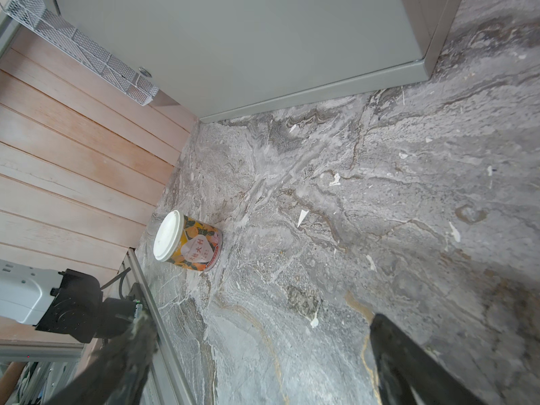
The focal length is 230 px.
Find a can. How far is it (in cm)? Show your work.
Pixel: (187, 245)
Edges: (157, 231), (219, 253)
Size in pixels = √((219 − 157)² + (253 − 231)²) = 66 px
True size ≈ 8.9 cm
Depth = focal length × true size ÷ size in pixels = 230 × 8.9 ÷ 66 = 31.0 cm
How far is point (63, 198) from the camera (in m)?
0.602
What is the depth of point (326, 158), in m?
0.247
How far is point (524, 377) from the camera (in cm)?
10.5
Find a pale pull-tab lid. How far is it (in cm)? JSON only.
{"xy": [166, 239], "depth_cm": 29.3}
